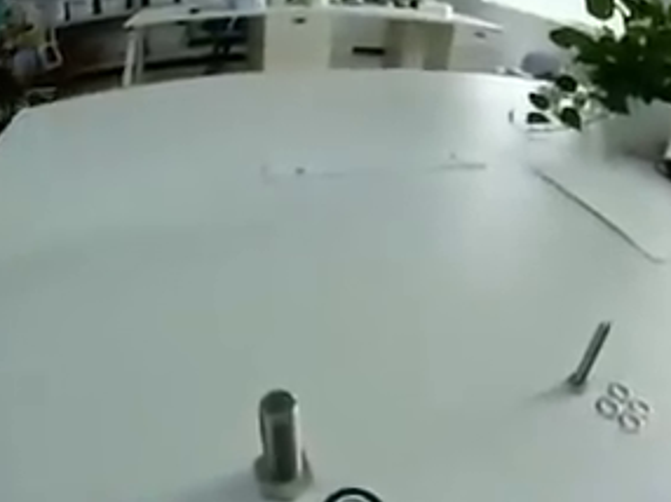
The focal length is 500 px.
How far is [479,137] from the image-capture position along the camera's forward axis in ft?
2.569

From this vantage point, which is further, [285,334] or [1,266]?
[1,266]

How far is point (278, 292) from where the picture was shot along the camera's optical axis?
40.0 cm

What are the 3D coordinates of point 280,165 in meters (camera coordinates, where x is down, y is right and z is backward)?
(-0.109, -0.069, -0.621)

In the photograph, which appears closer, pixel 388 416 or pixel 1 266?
pixel 388 416

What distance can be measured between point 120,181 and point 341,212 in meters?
0.284

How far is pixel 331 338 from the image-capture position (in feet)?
1.163

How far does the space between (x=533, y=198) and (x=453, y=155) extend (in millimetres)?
141

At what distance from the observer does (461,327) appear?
0.374 metres

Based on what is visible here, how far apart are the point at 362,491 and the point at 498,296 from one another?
0.225 metres

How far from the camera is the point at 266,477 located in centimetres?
24.3

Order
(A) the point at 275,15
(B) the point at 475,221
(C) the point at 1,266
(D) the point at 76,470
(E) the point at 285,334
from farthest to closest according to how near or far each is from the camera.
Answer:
(A) the point at 275,15 → (B) the point at 475,221 → (C) the point at 1,266 → (E) the point at 285,334 → (D) the point at 76,470

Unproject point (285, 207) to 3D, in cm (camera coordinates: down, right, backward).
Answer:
(-4.6, -5.3, -52.1)

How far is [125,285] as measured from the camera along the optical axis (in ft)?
1.312

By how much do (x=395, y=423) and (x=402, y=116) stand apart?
646 millimetres

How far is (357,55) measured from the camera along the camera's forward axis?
5.213m

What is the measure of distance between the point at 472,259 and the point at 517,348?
12.1 centimetres

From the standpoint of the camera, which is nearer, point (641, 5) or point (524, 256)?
point (524, 256)

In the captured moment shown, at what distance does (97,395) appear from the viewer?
296 millimetres

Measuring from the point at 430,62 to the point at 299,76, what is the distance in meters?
2.855

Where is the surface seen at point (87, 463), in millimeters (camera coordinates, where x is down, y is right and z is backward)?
(121, -151, -251)

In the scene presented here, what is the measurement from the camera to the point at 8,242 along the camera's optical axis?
0.459 m

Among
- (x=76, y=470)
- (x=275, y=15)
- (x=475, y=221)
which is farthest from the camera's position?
(x=275, y=15)
